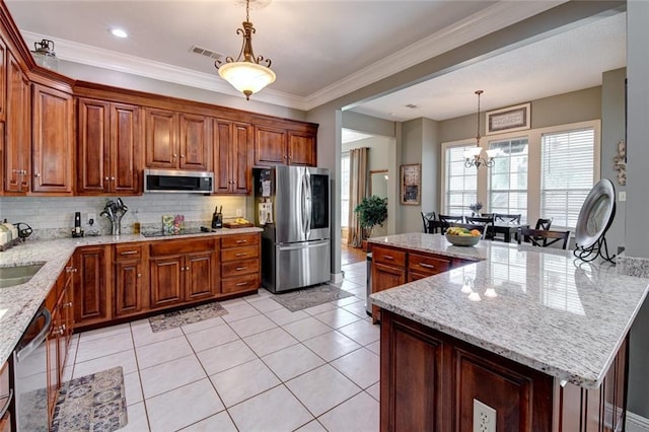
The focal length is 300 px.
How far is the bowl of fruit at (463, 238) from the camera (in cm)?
274.8
